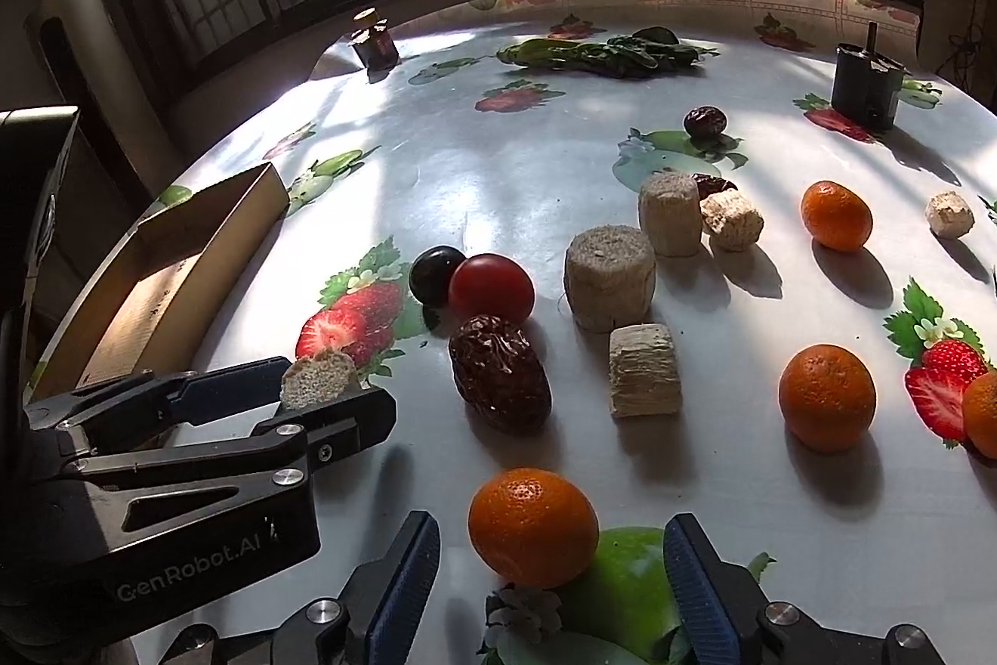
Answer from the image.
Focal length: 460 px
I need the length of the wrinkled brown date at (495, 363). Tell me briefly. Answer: 0.042 m.
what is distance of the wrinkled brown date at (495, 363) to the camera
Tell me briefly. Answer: 0.141 m, roughly.
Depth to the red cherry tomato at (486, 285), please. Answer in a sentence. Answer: It's about 0.161 m away.
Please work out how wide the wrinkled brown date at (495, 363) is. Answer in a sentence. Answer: I'd estimate 0.027 m.
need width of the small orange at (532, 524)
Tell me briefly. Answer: Maybe 0.033 m.
